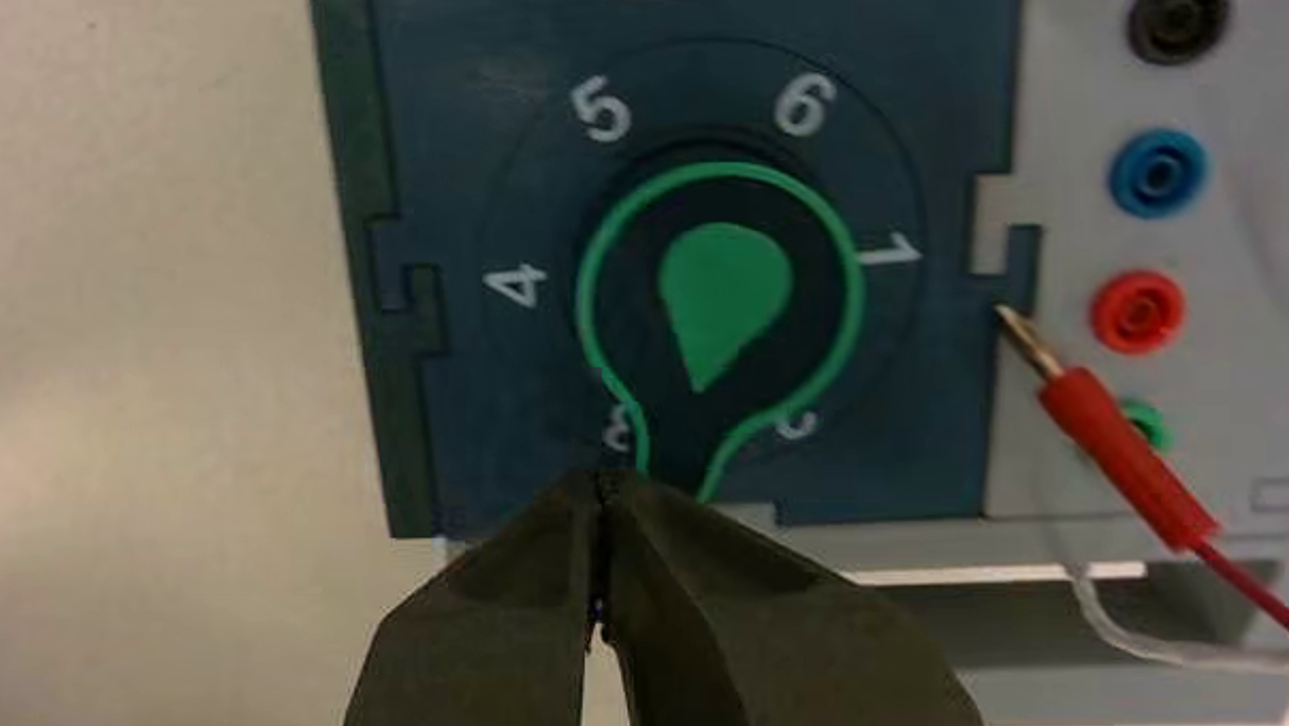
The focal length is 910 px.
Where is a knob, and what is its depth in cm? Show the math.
Pixel: (722, 325)
Endpoints: (609, 387), (822, 196)
Apparent size = sqrt((822 - 609)^2 + (387 - 196)^2) = 286 px
True size ≈ 4.1 cm
Depth = focal length * true size / apparent size = 910 * 4.1 / 286 = 13.0 cm
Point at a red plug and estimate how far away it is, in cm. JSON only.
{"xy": [1097, 406], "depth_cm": 13.4}
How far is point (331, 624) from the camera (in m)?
0.284
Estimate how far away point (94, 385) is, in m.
0.264
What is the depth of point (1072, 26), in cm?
13.5
